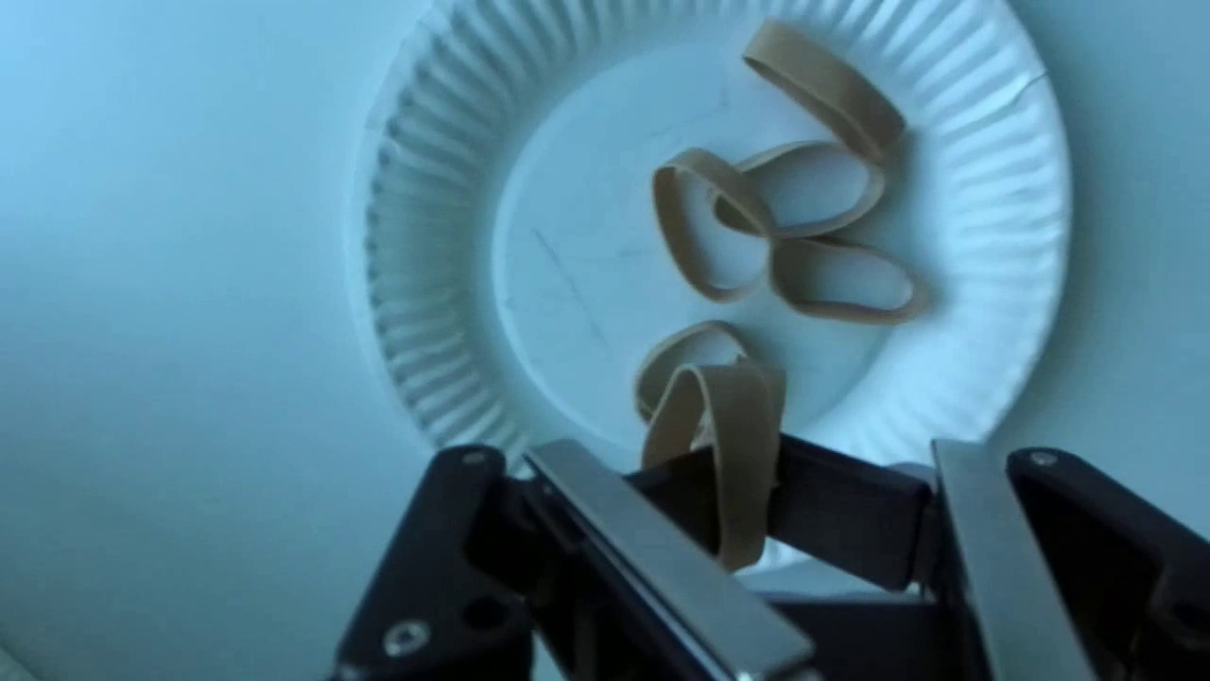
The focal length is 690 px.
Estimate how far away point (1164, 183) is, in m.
0.229
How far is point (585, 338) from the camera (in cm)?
24.8
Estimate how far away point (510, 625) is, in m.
0.084
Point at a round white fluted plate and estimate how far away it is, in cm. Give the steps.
Position in the image: (548, 93)
Edges: (356, 234), (1067, 234)
Apparent span = 1067 - 356 = 711 px
True span ≈ 22.9 cm
Depth = focal length * true span / apparent span = 690 * 22.9 / 711 = 22.2 cm
